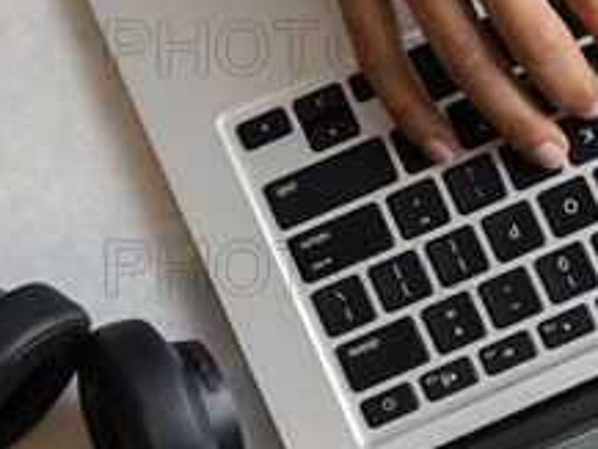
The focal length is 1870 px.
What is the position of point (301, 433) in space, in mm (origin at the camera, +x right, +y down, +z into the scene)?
(1, 82, 738)

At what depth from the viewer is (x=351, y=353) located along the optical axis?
2.41 feet

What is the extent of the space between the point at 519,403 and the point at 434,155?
0.10 metres

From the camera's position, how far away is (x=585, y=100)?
0.72 m

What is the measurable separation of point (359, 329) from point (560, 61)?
13 cm

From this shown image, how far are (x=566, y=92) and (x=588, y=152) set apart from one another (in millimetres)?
28

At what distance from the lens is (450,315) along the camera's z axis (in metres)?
0.73

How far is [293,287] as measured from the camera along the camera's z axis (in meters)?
0.74

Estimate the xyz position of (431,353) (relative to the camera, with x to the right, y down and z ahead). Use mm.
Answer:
(51, 50, 730)

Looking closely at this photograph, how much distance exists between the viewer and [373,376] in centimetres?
73

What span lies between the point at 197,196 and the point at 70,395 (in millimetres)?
98

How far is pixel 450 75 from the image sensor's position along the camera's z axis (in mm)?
741

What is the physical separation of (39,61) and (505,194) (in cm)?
20

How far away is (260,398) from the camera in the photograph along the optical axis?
0.76 meters

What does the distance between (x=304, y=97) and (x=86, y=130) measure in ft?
0.32

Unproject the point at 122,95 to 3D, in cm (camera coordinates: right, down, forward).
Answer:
(-7, -5, 78)

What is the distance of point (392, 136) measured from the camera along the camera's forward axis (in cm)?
74

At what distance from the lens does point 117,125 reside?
2.56 feet
